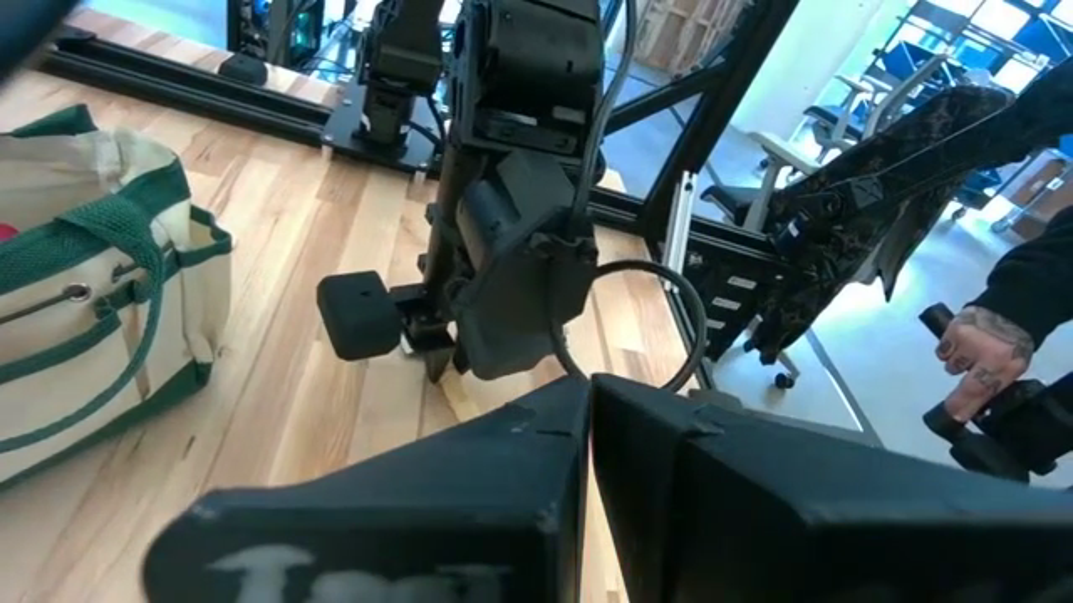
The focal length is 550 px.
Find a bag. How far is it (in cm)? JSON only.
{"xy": [118, 253], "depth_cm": 25.0}
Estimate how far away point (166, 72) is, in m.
0.609
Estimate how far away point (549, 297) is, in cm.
29.2
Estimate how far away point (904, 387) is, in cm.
243.2
